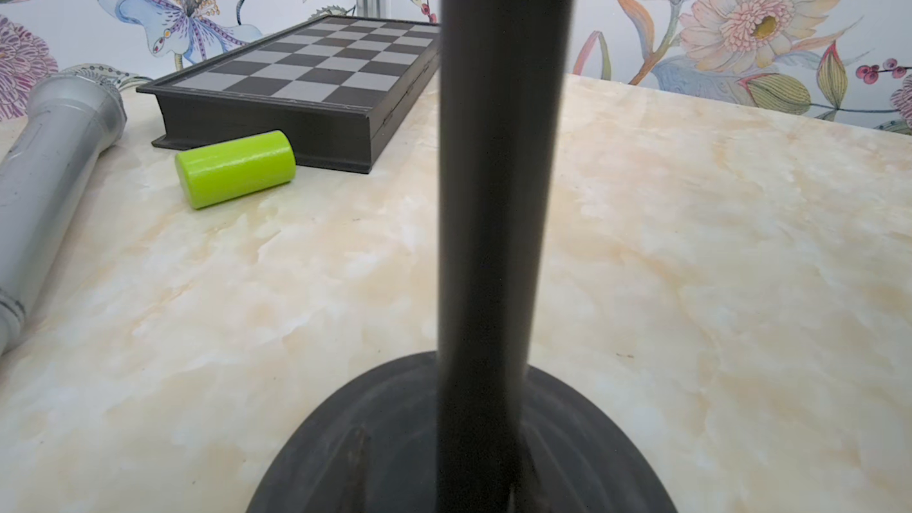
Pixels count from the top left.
### Which way to the chessboard box at (x=327, y=100) from the tool tip, left or right?
left

### If the hand keeps moving straight where it points, how far until the fingertips are level with the chessboard box at (x=327, y=100) in cm? Digits only.
22

### Say whether the green cylinder at (x=224, y=170) is less than 14 cm from the pincer tips.
nope

